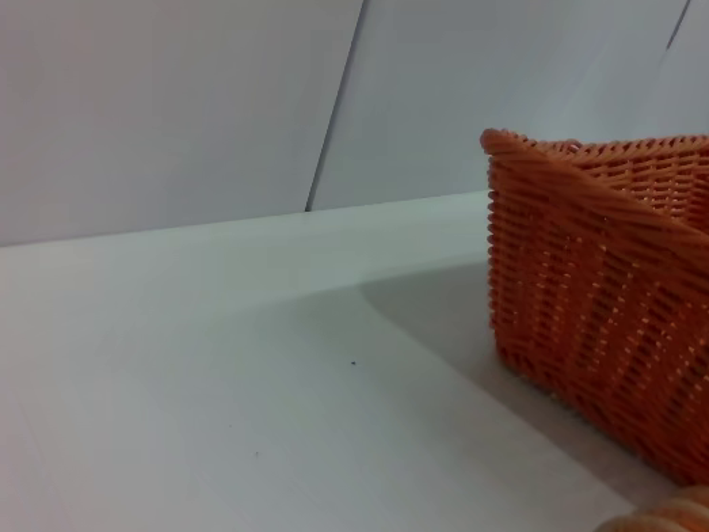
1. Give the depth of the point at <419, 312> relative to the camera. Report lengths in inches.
18.0in or so.
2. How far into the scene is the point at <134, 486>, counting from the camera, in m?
Roughly 0.285m.
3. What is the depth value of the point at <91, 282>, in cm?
Close to 39.0cm.
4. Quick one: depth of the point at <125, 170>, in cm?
Estimated at 41.4cm.
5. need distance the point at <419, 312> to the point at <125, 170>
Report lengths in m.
Estimated: 0.173m.
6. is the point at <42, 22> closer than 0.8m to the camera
Yes
